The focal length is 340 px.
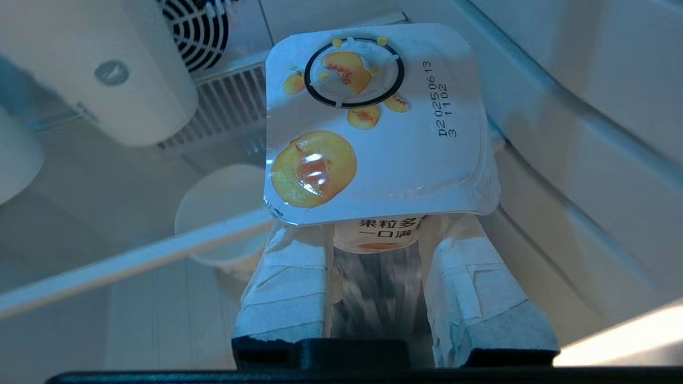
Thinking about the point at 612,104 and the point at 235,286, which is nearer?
the point at 612,104

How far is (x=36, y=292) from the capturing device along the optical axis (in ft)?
0.485

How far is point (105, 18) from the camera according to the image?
138mm

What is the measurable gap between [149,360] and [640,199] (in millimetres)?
314

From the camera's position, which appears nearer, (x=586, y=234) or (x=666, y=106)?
(x=666, y=106)

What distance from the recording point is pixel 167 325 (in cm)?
27.8

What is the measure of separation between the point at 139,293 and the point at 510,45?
0.322 meters

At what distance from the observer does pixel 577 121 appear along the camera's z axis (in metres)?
0.106

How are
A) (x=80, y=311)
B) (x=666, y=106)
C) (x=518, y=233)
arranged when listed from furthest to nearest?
(x=80, y=311)
(x=518, y=233)
(x=666, y=106)

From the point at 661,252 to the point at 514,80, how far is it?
70 mm

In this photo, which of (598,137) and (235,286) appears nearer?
(598,137)

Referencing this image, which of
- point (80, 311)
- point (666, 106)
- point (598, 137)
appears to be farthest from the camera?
point (80, 311)

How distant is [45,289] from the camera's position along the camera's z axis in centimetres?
15.0

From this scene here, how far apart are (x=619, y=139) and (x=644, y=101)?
0.52 inches

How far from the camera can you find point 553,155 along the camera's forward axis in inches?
4.79

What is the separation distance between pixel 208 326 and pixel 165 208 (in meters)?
0.115

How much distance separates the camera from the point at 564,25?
0.317 feet

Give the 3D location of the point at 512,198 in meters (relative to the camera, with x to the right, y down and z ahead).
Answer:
(0.076, 0.002, 0.154)

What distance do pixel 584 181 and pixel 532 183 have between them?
0.026 metres

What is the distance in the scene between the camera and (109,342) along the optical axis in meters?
0.277

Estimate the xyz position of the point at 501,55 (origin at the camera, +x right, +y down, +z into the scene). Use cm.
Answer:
(5.8, -5.0, 12.5)

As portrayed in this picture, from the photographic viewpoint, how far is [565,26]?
0.097 metres

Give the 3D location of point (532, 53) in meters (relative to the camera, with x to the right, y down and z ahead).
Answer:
(0.062, -0.046, 0.112)
